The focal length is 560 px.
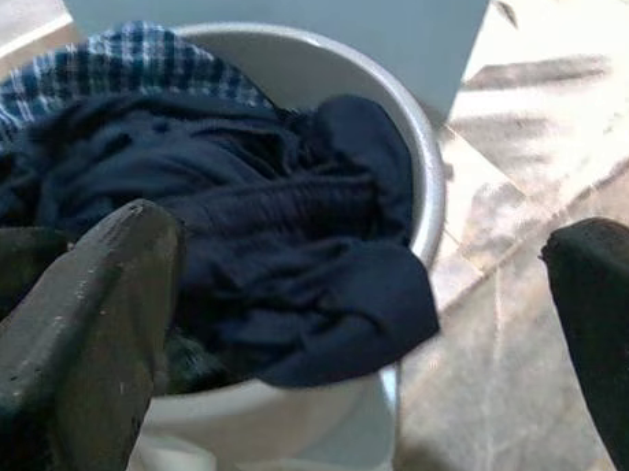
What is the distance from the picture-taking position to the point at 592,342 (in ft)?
0.287

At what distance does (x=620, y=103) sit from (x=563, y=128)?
15.2 centimetres

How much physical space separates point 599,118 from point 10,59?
1.334 metres

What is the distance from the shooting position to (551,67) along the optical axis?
4.056 ft

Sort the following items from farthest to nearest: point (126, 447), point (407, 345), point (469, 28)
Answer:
1. point (469, 28)
2. point (407, 345)
3. point (126, 447)

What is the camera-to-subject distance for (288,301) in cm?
32.6

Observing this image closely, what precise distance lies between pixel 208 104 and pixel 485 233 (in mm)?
697

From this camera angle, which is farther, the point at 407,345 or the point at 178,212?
the point at 178,212

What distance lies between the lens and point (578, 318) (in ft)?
0.300

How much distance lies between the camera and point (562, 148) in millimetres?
1112

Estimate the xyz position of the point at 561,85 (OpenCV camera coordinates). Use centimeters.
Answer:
(54.8, -33.3, 120.6)

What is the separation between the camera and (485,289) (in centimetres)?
96.2

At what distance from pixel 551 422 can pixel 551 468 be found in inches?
2.60

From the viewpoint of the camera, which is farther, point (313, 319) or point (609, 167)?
point (609, 167)

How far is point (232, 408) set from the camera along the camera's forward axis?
11.64 inches

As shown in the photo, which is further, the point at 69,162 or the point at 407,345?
the point at 69,162

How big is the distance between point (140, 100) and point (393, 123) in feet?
0.660

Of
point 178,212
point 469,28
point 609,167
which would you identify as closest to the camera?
point 178,212

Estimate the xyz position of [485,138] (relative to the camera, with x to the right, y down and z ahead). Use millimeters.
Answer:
(356, -200, 1139)

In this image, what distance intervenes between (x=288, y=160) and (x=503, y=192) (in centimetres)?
74.9

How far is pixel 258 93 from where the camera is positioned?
19.75 inches

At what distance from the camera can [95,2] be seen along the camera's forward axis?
50.2 cm

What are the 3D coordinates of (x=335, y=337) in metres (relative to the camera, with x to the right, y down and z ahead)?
(0.011, 0.055, 0.296)
